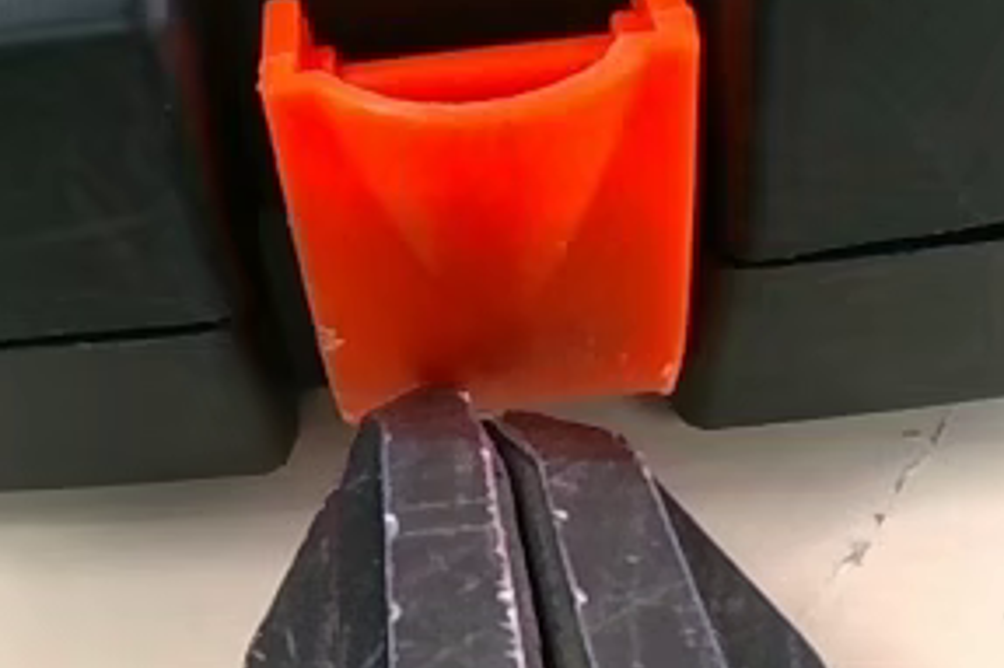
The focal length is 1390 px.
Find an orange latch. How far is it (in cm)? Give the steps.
Position in the image: (484, 204)
Edges: (286, 217), (696, 168)
Apparent span = √((696 - 286)² + (217 - 168)²) = 413 px
True span ≈ 2.7 cm
Distance from the camera = focal length × true span / apparent span = 1390 × 2.7 / 413 = 9.1 cm
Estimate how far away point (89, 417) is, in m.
0.113
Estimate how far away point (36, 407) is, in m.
0.112
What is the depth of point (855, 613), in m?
0.113
